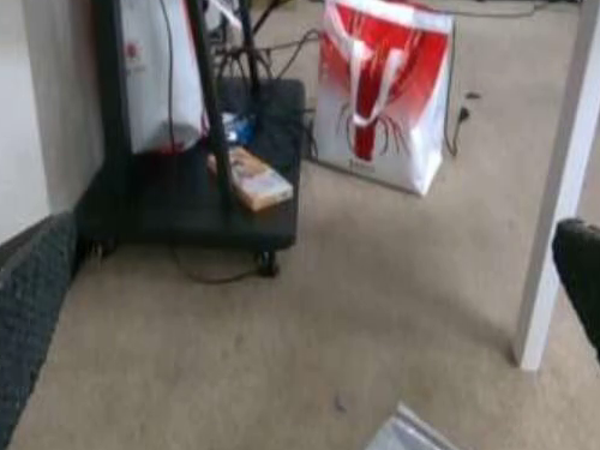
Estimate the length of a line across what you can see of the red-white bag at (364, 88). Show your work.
True size ≈ 28.7 cm
Endpoints: (318, 83), (447, 98)
Size in pixels = √((447 - 318)² + (98 - 83)²) = 130 px
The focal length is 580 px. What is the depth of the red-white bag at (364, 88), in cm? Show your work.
Depth = focal length · true size / size in pixels = 580 · 28.7 / 130 = 128.0 cm
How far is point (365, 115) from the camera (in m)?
1.29
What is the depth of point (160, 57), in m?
1.11
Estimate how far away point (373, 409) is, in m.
0.84
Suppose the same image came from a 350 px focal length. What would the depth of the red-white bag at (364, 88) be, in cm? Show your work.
Depth = focal length · true size / size in pixels = 350 · 28.7 / 130 = 77.3 cm
